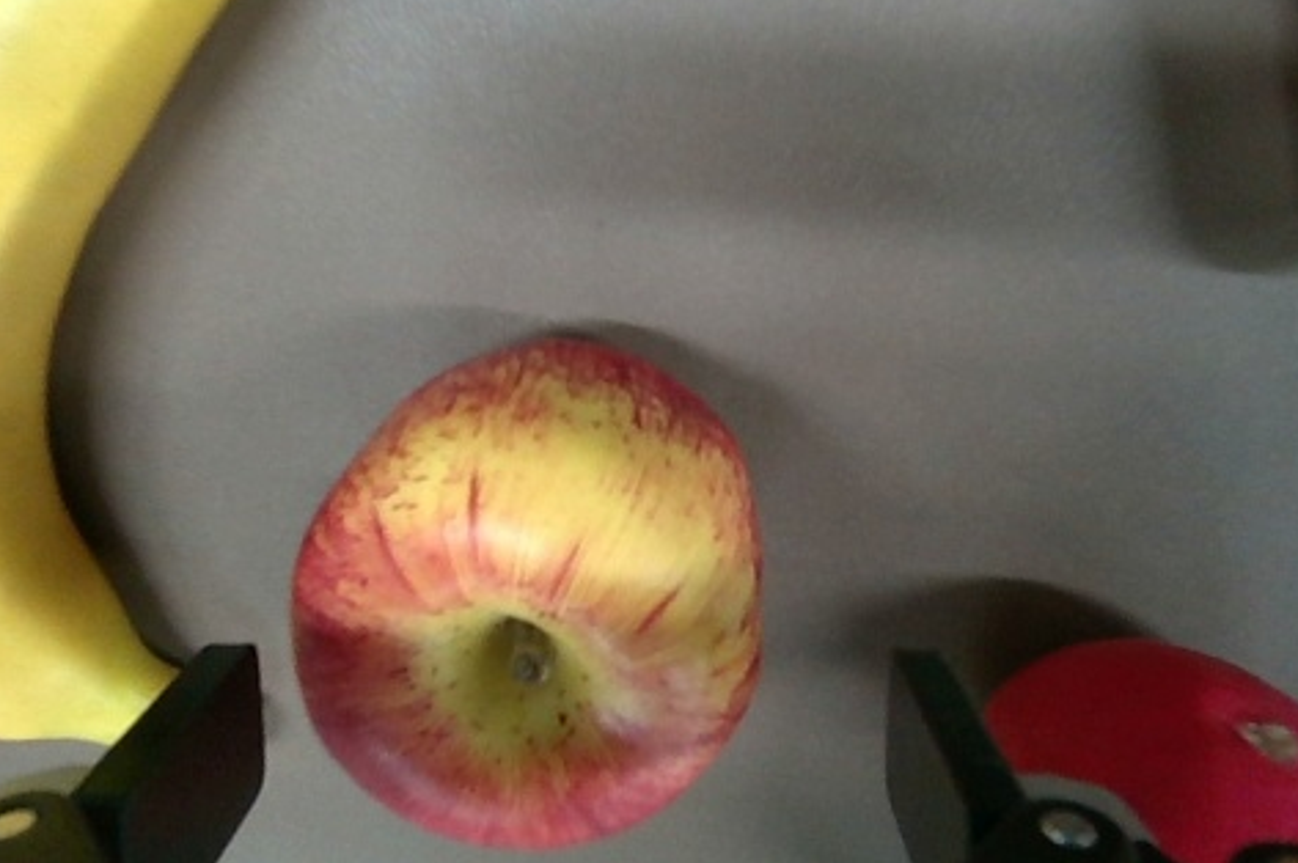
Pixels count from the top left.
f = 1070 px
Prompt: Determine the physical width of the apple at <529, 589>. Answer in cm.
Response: Something like 6.7 centimeters.

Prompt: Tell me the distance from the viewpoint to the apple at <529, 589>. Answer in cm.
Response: I'd say 14.3 centimeters.

